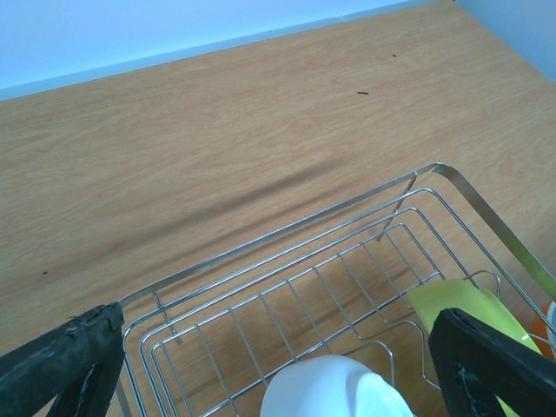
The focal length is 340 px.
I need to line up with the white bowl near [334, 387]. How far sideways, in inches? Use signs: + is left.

-1.3

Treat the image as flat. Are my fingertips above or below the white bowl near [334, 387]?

above

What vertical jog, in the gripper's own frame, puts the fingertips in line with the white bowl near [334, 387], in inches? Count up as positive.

-4.2

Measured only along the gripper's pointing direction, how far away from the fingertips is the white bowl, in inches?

2.4

